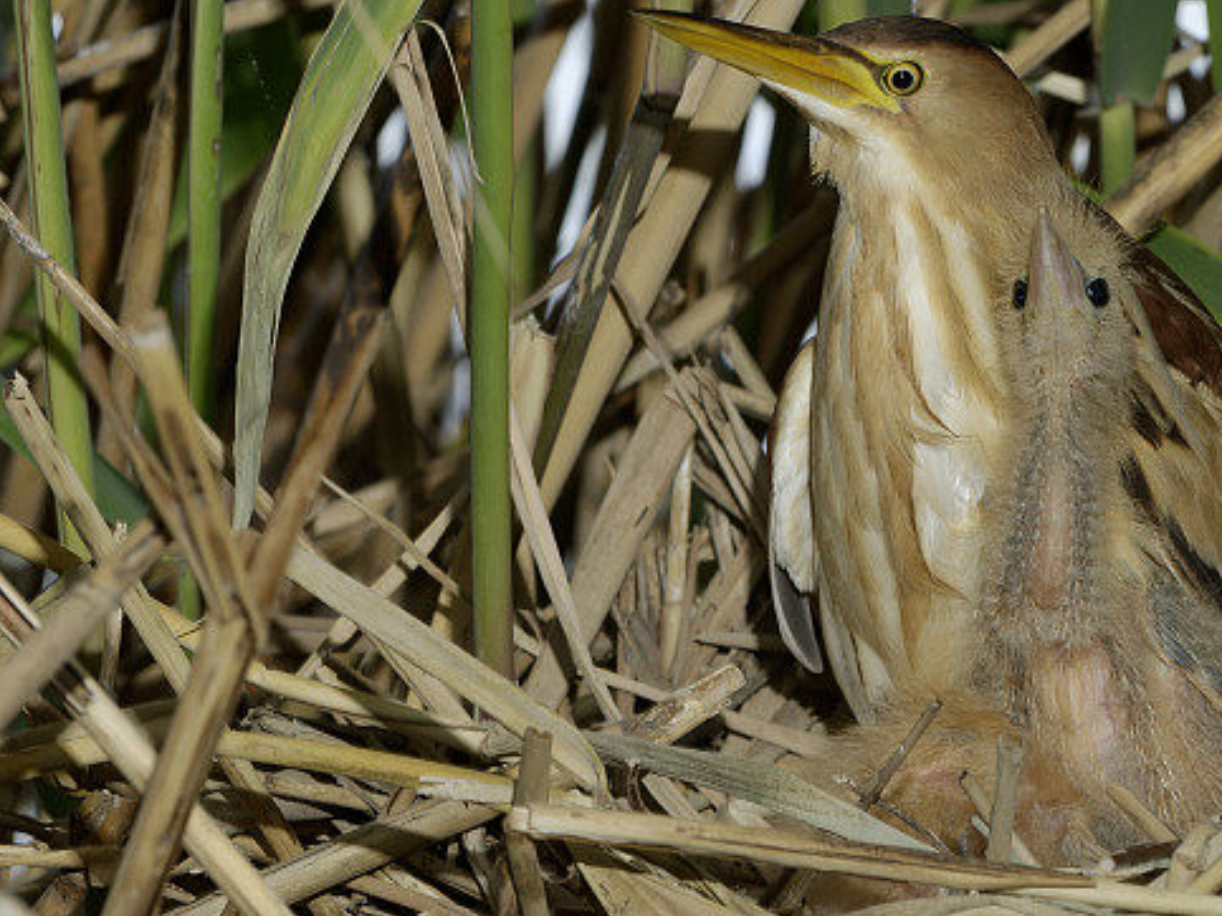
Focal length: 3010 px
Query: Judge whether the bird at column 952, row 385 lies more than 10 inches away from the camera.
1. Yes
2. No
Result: 1
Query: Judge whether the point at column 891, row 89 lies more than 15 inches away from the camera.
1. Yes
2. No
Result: 1
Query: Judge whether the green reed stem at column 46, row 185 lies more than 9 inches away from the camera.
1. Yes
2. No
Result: 1
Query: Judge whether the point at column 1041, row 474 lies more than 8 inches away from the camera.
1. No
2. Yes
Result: 2
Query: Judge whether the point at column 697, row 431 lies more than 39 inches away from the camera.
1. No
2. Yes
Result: 1
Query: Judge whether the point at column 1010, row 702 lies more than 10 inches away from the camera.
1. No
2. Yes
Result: 2
